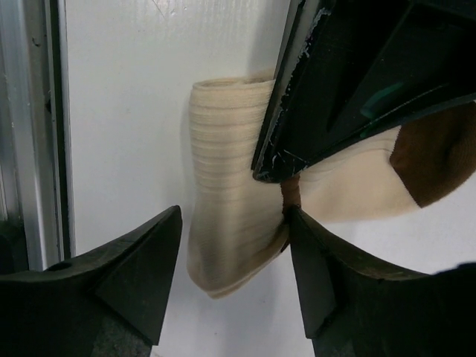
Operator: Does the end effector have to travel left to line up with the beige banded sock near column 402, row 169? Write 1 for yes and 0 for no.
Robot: 0
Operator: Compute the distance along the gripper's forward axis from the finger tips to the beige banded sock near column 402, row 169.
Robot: 29 mm
